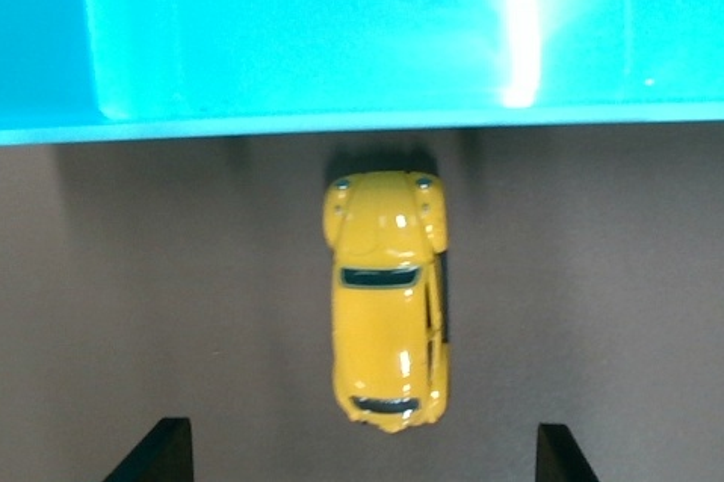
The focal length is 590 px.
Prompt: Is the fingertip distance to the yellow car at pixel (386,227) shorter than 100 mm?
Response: yes

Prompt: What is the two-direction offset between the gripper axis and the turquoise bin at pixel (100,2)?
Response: 117 mm left, 153 mm up

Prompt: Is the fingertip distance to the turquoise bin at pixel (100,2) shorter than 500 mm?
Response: yes

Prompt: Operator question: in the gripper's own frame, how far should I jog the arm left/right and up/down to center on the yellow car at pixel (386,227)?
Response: 4 mm right, 60 mm up

